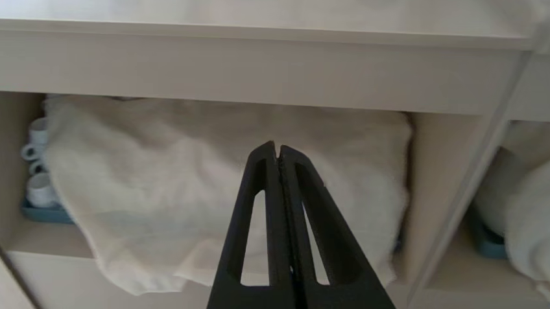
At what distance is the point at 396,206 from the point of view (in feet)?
2.582

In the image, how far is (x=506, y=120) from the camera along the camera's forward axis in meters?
0.551

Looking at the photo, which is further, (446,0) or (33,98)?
(33,98)

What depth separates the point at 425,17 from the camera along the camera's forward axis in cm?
50.9

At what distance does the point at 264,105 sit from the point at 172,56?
1.162 feet

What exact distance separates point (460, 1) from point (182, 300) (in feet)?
2.418

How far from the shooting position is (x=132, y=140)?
80.3 cm

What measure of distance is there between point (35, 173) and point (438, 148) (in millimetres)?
803

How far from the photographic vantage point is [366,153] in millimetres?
783

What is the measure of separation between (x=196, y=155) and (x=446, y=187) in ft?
1.370

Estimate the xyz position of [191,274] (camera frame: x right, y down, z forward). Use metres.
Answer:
(-0.162, 0.232, 0.792)

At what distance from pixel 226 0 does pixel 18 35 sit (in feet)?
0.849

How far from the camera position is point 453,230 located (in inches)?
27.04

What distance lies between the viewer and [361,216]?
0.783 meters

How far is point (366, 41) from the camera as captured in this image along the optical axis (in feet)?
1.581

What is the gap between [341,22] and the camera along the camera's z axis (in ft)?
1.612

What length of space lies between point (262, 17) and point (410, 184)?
46.8 centimetres

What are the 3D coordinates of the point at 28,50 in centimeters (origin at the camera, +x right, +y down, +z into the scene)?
(-30.8, -13.1, 50.9)

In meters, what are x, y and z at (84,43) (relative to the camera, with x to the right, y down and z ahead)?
(-0.231, -0.135, 0.499)

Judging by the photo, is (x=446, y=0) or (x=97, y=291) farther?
(x=97, y=291)

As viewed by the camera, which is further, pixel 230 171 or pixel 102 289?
pixel 102 289

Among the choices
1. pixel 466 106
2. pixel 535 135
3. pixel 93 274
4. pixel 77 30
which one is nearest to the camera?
pixel 77 30

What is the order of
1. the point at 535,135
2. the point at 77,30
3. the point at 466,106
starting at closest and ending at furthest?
1. the point at 77,30
2. the point at 466,106
3. the point at 535,135
